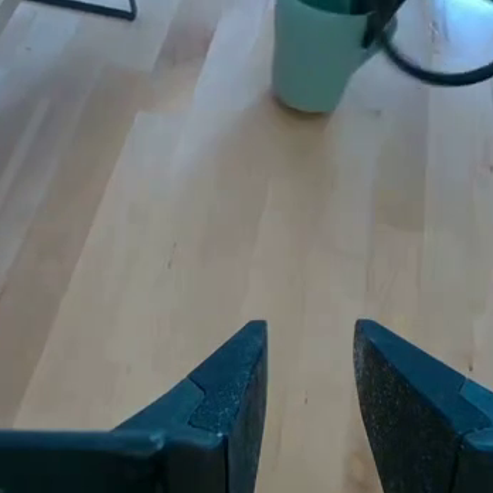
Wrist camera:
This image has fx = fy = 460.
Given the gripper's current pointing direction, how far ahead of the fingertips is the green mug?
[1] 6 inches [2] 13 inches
2
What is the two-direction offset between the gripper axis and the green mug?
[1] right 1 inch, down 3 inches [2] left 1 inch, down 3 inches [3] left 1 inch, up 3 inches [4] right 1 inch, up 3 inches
4
